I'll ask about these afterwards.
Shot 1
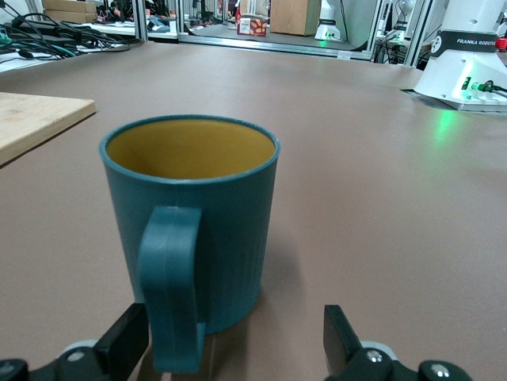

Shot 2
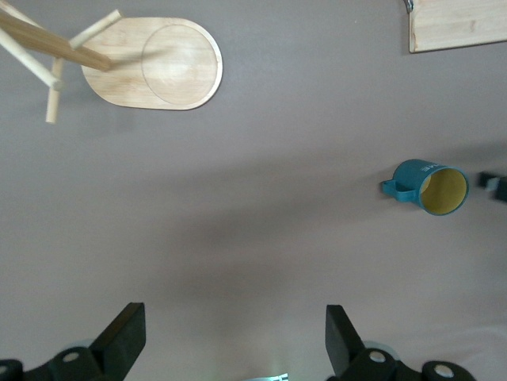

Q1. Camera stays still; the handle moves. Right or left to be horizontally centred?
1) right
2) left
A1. 2

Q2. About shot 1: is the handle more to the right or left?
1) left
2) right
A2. 1

